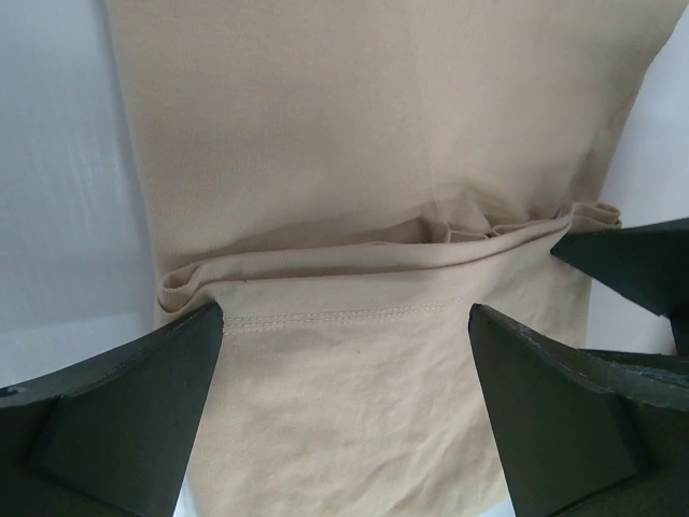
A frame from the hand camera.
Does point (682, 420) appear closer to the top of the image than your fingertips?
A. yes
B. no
B

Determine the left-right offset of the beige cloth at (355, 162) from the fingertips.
0.5 cm right.

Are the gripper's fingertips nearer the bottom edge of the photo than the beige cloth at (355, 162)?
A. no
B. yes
B

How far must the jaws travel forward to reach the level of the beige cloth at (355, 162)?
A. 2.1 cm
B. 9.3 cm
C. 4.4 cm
C

